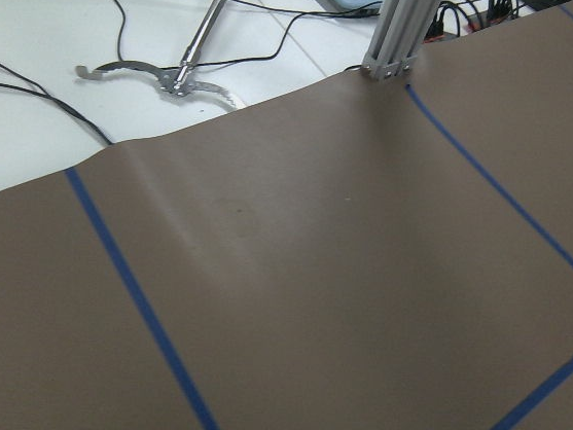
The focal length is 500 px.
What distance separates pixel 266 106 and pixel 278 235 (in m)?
0.160

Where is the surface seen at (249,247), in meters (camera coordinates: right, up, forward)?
(-0.031, -0.027, 0.426)

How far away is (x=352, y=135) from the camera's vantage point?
0.524 meters

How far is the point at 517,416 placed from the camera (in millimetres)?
374

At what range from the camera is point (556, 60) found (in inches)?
26.40

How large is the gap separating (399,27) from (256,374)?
0.361 meters

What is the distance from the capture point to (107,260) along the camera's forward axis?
15.65 inches

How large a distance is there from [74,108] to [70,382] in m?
0.383

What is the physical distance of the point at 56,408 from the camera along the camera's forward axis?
13.11 inches

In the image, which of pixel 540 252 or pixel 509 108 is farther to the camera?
pixel 509 108

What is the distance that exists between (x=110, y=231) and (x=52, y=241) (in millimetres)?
41

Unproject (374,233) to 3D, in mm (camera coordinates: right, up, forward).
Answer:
(82, -17, 457)

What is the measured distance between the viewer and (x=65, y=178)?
43.7cm

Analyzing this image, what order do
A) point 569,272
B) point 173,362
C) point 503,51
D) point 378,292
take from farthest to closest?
point 503,51 > point 569,272 > point 378,292 > point 173,362

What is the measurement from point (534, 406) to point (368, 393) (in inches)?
5.41

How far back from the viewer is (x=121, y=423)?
0.333m

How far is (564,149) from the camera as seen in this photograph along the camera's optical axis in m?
0.566

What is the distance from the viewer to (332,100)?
0.550 meters

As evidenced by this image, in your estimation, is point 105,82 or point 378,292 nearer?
point 378,292

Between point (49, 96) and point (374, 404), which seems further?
point (49, 96)

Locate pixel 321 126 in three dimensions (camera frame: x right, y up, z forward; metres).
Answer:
(0.037, 0.094, 0.525)

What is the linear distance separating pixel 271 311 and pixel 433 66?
391mm

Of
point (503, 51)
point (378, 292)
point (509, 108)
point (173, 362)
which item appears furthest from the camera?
point (503, 51)
